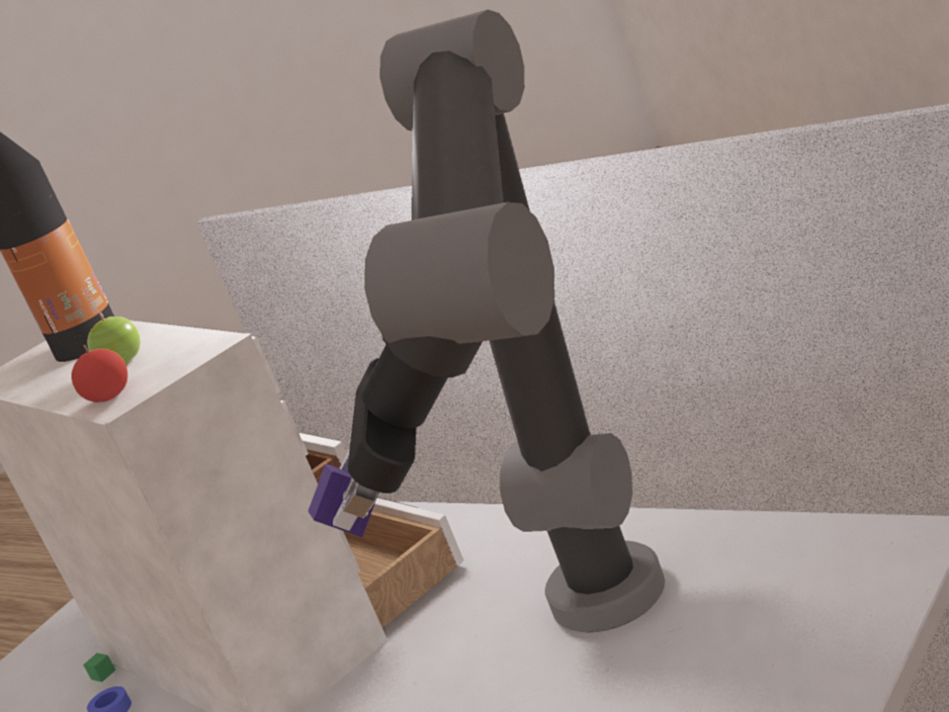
[request] How far is the cube at column 99, row 667 from where the picture was taken? (Unit: feet)
[reply] Maybe 6.3 feet.
[request] Quick one: depth of the spot at pixel column 567, row 620? (Unit: feet)
[reply] 5.4 feet or so.
[request] Which of the spot at pixel column 31, row 330 or the spot at pixel column 403, row 457 is the shorter distance from the camera?
[reply] the spot at pixel column 403, row 457
